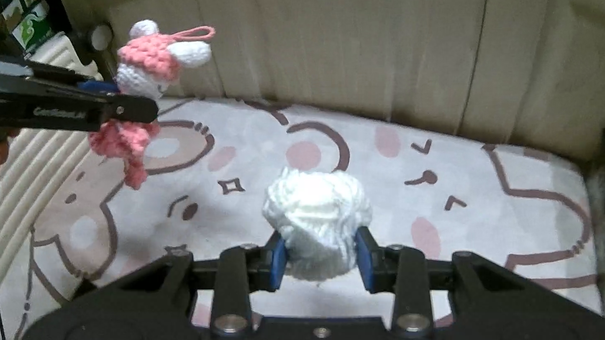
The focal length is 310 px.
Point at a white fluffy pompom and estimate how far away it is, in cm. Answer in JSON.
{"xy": [319, 211], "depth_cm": 12.1}
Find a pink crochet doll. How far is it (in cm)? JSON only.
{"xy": [151, 60], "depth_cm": 18.9}
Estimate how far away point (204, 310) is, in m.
0.231
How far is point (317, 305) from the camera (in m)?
0.240
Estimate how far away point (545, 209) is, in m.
0.281
